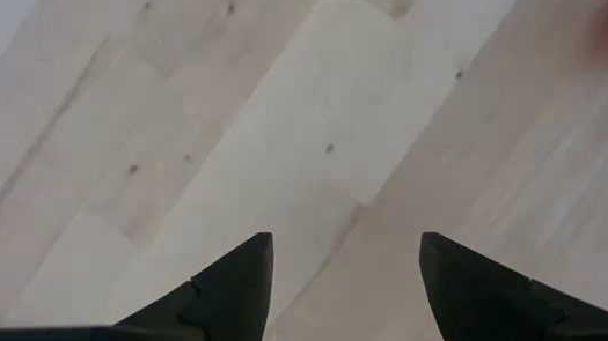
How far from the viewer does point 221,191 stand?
22.2 cm

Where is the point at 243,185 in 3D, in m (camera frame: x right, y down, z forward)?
(-0.035, 0.009, 0.221)

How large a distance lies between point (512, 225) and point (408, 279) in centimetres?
6.6

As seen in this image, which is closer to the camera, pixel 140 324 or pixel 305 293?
pixel 140 324

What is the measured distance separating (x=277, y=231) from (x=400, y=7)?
148 millimetres

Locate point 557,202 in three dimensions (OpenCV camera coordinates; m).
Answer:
(0.143, 0.018, 0.205)

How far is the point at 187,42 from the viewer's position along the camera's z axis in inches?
8.98

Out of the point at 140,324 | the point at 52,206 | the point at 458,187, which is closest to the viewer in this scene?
the point at 140,324

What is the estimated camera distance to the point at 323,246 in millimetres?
215

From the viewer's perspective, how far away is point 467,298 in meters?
0.08

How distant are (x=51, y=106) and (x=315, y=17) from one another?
0.17 metres

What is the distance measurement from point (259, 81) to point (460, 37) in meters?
0.12

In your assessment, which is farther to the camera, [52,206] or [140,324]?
[52,206]

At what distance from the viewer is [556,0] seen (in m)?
0.21

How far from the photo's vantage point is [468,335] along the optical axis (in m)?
0.08

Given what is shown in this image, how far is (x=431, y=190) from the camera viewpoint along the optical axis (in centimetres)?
21.1

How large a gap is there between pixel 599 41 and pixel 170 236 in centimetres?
27.1

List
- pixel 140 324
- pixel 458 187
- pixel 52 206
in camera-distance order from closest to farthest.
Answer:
pixel 140 324
pixel 458 187
pixel 52 206

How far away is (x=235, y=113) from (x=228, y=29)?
50mm

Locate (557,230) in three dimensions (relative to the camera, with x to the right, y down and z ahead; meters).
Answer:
(0.143, 0.034, 0.204)

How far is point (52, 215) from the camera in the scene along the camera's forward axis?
230mm

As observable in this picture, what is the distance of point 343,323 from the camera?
212 mm
